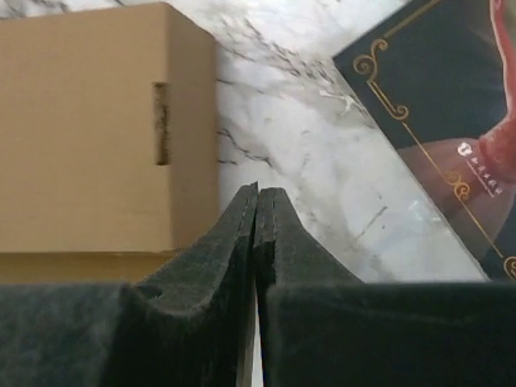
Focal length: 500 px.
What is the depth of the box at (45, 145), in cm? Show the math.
Real size ≈ 9.0 cm
Edges: (44, 17), (47, 253)
Size in the image = √((47 − 44)² + (253 − 17)²) = 236 px
Distance = focal length × real size / size in the image = 500 × 9.0 / 236 = 19.1 cm
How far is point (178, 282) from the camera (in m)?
0.078
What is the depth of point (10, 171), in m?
0.191
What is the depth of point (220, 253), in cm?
9.2
